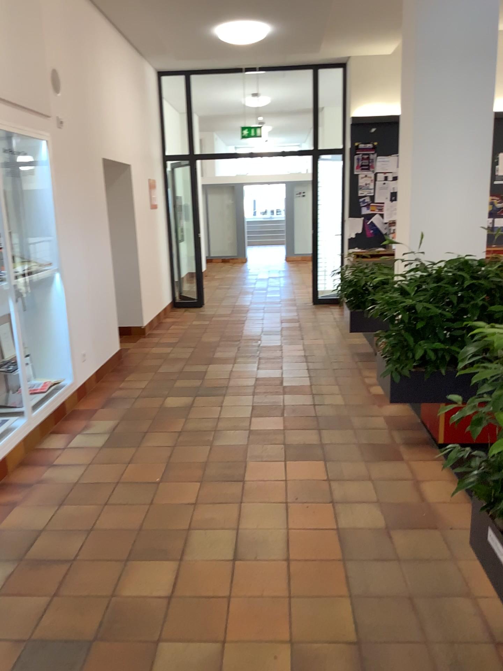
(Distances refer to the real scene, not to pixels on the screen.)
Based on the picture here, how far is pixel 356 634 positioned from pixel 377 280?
7.99 feet

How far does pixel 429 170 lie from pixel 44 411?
3.42 meters

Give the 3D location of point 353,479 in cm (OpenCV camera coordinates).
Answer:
(61, 89, 328)

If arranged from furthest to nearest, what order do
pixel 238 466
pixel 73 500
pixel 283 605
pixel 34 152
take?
pixel 34 152 > pixel 238 466 > pixel 73 500 > pixel 283 605

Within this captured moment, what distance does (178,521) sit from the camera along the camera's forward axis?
2.91 meters

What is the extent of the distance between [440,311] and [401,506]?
1.20 m

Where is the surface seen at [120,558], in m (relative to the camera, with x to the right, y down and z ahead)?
(-0.61, 1.08, 2.62)

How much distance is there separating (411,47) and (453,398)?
282 cm

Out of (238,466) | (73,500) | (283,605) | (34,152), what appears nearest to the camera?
(283,605)

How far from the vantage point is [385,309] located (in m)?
3.69

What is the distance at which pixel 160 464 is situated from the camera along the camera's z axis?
3559 millimetres

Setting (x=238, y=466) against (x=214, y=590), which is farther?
(x=238, y=466)

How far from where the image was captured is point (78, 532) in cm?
283

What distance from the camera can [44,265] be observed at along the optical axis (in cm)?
440

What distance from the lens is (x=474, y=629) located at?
2.13 m

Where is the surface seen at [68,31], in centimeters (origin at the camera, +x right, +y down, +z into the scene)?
(-152, -247, 463)

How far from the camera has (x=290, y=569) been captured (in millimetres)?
2510

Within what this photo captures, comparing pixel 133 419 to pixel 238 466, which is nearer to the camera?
pixel 238 466

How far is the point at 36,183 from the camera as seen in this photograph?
432 centimetres

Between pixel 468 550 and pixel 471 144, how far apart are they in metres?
2.96

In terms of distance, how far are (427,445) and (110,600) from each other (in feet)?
7.30

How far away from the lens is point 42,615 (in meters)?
2.26
